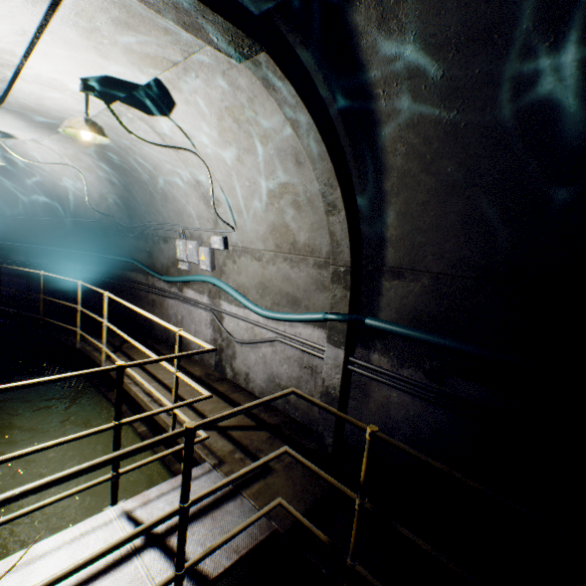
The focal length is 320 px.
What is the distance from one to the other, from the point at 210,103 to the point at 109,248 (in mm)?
5818

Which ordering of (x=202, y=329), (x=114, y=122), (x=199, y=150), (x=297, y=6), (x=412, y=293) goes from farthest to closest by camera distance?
(x=202, y=329)
(x=114, y=122)
(x=199, y=150)
(x=412, y=293)
(x=297, y=6)

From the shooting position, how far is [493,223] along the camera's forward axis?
2.52 m

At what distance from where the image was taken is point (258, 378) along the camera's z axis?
16.2 ft

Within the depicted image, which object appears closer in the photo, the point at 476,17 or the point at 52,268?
the point at 476,17

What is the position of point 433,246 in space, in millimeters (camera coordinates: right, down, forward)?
(1287, -430, 2925)

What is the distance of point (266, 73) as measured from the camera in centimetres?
231

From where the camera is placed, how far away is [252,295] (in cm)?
492

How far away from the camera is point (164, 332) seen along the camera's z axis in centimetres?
692

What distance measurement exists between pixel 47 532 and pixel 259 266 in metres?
3.89

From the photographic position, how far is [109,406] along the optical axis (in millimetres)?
5745

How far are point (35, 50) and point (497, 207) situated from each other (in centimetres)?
403

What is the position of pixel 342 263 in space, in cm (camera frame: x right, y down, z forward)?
(53, -32, 342)

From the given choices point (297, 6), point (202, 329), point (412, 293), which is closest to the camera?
point (297, 6)

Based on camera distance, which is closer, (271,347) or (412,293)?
(412,293)

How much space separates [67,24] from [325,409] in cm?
335

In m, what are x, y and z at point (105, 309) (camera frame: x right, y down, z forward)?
(-3.17, 0.29, 5.38)

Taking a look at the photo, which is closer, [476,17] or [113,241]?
[476,17]

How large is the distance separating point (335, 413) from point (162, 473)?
3.33m

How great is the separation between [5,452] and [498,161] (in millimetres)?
6804

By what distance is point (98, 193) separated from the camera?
703cm

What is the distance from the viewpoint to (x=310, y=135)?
2713mm

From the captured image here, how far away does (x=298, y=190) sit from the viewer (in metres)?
3.63
